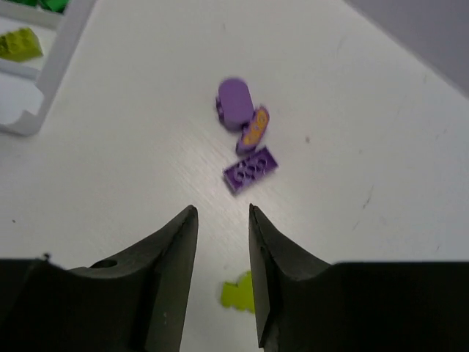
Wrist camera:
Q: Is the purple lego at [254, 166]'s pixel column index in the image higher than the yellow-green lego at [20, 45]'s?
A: yes
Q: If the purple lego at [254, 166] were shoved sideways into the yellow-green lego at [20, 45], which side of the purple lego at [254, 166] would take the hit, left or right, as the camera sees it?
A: left
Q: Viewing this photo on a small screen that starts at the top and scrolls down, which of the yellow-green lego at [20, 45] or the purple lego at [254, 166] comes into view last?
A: the purple lego
